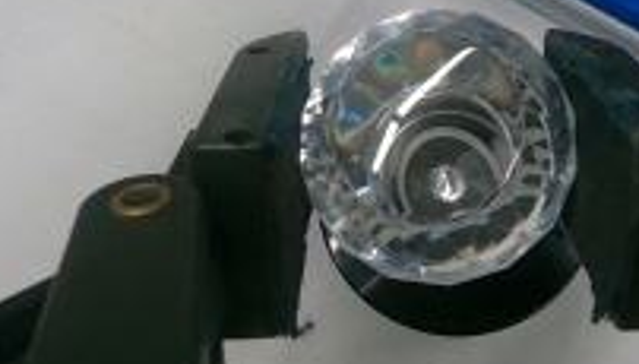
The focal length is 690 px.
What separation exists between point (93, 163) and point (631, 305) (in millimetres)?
123

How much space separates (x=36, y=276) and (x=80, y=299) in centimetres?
10.6

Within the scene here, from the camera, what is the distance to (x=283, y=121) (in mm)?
90

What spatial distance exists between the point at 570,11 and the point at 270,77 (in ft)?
0.256

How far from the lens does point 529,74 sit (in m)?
0.094

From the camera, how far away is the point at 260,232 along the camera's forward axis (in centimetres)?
8.5

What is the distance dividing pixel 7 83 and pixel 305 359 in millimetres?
97

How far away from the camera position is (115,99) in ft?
0.546

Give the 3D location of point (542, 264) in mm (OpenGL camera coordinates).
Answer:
(39, -14, -117)

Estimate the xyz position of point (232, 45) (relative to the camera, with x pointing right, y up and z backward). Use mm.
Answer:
(-20, 32, -163)

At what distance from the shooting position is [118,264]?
7.1 cm

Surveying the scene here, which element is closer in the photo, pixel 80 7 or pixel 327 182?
pixel 327 182

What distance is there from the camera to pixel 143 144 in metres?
0.163

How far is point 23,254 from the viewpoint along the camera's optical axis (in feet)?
0.541

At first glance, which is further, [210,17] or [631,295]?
[210,17]

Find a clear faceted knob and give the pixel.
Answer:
(438, 147)

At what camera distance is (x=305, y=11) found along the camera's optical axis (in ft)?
0.529

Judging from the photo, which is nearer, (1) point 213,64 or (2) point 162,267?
(2) point 162,267
